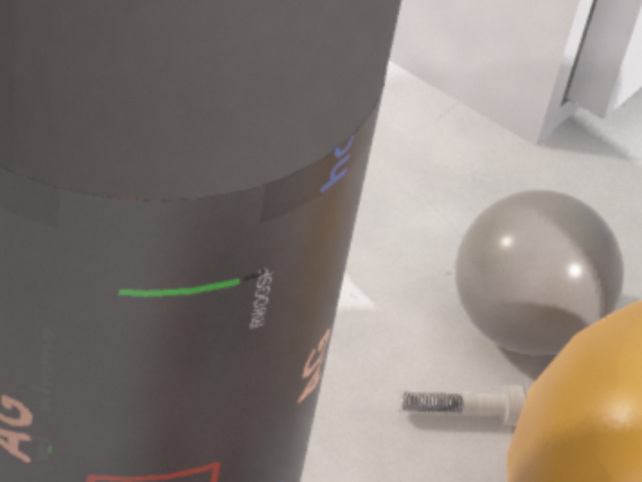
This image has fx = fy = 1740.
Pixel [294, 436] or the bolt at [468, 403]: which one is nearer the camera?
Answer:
Pixel [294, 436].
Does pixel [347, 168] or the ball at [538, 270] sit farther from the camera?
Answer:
The ball at [538, 270].
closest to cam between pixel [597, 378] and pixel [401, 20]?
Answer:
Pixel [597, 378].
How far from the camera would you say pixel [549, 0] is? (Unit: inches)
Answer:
About 18.2 in.
